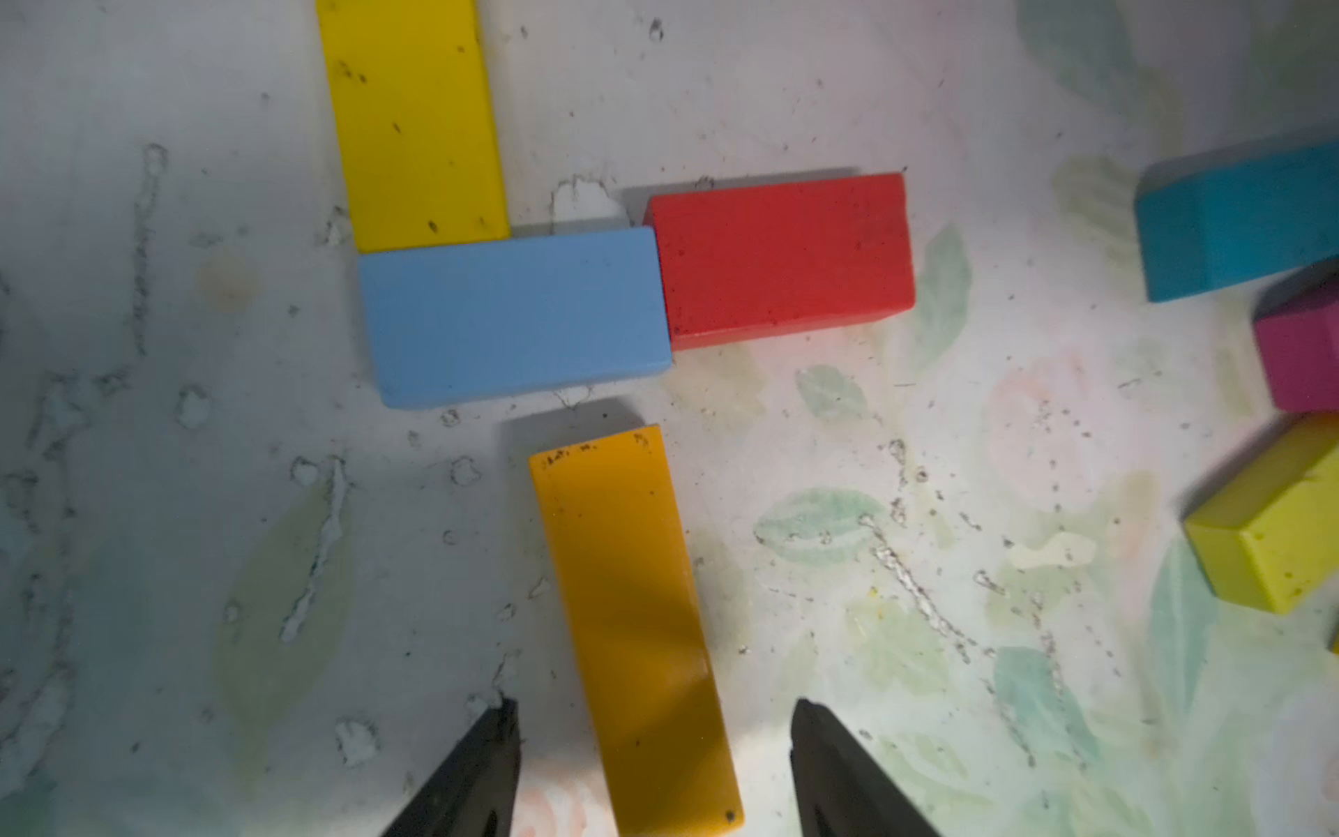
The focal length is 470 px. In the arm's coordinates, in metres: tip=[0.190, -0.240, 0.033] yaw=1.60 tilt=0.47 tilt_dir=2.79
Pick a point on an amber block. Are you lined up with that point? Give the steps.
Amber block: at (631, 616)
Going straight down, the gripper lands at: (657, 700)
Offset right in the image ~ -0.005 m
Offset up in the image ~ 0.017 m
Image right, in the arm's axes = (cos(yaw), sin(yaw)) = (cos(1.60), sin(1.60)) = (-0.029, 1.000)
Image up, in the arm's axes = (-sin(yaw), cos(yaw)) = (-1.000, -0.029)
Move = offset right * image right + offset up * image up = -0.005 * (-0.029, 1.000) + 0.017 * (-1.000, -0.029) = (-0.017, -0.005) m
New position = tip + move = (0.190, -0.240) + (-0.017, -0.005) = (0.173, -0.245) m
Distance to move = sqrt((-0.017)**2 + (-0.005)**2) = 0.018 m
Lined up (within 0.02 m)? 0.018 < 0.02, so yes
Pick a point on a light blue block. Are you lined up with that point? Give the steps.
Light blue block: at (514, 316)
Going straight down, the gripper lands at: (657, 700)
Offset right in the image ~ -0.028 m
Offset up in the image ~ 0.074 m
Image right, in the arm's axes = (cos(yaw), sin(yaw)) = (cos(1.60), sin(1.60)) = (-0.029, 1.000)
Image up, in the arm's axes = (-sin(yaw), cos(yaw)) = (-1.000, -0.029)
Move = offset right * image right + offset up * image up = -0.028 * (-0.029, 1.000) + 0.074 * (-1.000, -0.029) = (-0.073, -0.030) m
New position = tip + move = (0.190, -0.240) + (-0.073, -0.030) = (0.117, -0.270) m
Distance to move = sqrt((-0.073)**2 + (-0.030)**2) = 0.079 m
Lined up (within 0.02 m)? 0.079 >= 0.02, so no
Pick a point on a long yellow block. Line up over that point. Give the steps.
Long yellow block: at (413, 123)
Going straight down, the gripper lands at: (657, 700)
Offset right in the image ~ -0.046 m
Offset up in the image ~ 0.108 m
Image right, in the arm's axes = (cos(yaw), sin(yaw)) = (cos(1.60), sin(1.60)) = (-0.029, 1.000)
Image up, in the arm's axes = (-sin(yaw), cos(yaw)) = (-1.000, -0.029)
Move = offset right * image right + offset up * image up = -0.046 * (-0.029, 1.000) + 0.108 * (-1.000, -0.029) = (-0.107, -0.049) m
New position = tip + move = (0.190, -0.240) + (-0.107, -0.049) = (0.083, -0.289) m
Distance to move = sqrt((-0.107)**2 + (-0.049)**2) = 0.118 m
Lined up already (within 0.02 m)? 0.118 >= 0.02, so no
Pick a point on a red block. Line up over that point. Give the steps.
Red block: at (785, 257)
Going straight down, the gripper lands at: (657, 700)
Offset right in the image ~ 0.030 m
Offset up in the image ~ 0.087 m
Image right, in the arm's axes = (cos(yaw), sin(yaw)) = (cos(1.60), sin(1.60)) = (-0.029, 1.000)
Image up, in the arm's axes = (-sin(yaw), cos(yaw)) = (-1.000, -0.029)
Move = offset right * image right + offset up * image up = 0.030 * (-0.029, 1.000) + 0.087 * (-1.000, -0.029) = (-0.088, 0.027) m
New position = tip + move = (0.190, -0.240) + (-0.088, 0.027) = (0.102, -0.213) m
Distance to move = sqrt((-0.088)**2 + 0.027**2) = 0.092 m
Lined up already (within 0.02 m)? 0.092 >= 0.02, so no
